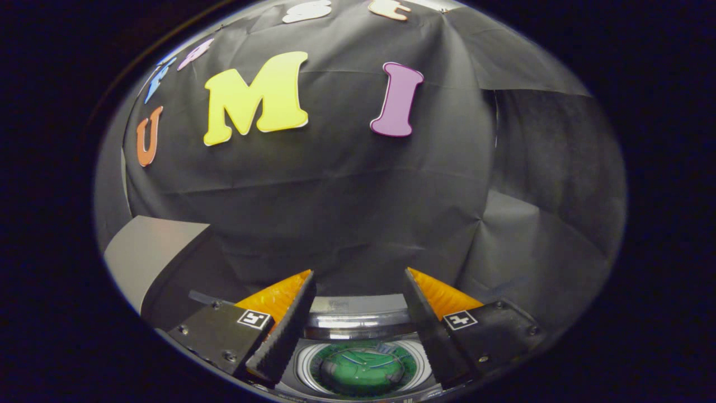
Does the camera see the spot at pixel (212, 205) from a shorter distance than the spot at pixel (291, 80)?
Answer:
No.
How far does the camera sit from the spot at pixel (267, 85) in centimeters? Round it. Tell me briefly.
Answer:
Maybe 34cm.
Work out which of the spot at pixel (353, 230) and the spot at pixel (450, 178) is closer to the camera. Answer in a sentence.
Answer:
That would be the spot at pixel (450, 178).
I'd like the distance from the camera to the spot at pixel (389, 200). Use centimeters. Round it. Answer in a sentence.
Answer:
It's about 58cm away.
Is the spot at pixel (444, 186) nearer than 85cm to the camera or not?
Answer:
Yes.
